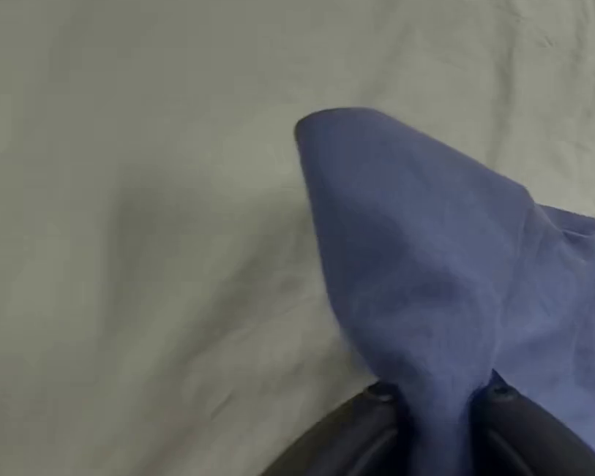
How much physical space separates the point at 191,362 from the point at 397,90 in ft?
0.526

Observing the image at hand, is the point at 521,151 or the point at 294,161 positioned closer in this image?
the point at 294,161

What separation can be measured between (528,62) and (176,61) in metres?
0.228

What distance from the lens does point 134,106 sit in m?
0.162

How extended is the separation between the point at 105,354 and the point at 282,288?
0.078 metres

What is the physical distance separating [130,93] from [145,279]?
0.073 meters

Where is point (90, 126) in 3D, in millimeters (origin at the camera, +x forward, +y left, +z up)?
(156, 86, 40)

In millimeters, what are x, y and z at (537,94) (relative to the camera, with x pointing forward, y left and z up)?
(237, -159, 99)

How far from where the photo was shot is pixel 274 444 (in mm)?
165

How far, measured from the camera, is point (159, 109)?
6.50 inches

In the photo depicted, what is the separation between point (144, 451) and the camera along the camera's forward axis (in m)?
0.152

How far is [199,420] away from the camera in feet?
0.522

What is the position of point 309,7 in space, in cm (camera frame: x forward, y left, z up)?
(18.9, 0.0, 11.3)

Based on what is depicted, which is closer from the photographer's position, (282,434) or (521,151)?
(282,434)

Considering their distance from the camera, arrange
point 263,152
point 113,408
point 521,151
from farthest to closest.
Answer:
point 521,151 → point 263,152 → point 113,408

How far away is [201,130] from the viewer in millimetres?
170

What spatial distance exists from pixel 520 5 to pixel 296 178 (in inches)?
8.86

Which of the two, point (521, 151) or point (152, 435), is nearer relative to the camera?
point (152, 435)

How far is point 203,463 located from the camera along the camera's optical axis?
0.157 metres

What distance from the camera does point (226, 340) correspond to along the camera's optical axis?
16.7 centimetres

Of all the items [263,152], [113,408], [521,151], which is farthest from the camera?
[521,151]

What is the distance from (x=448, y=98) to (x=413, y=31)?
44mm

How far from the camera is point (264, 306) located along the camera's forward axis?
17.2 cm
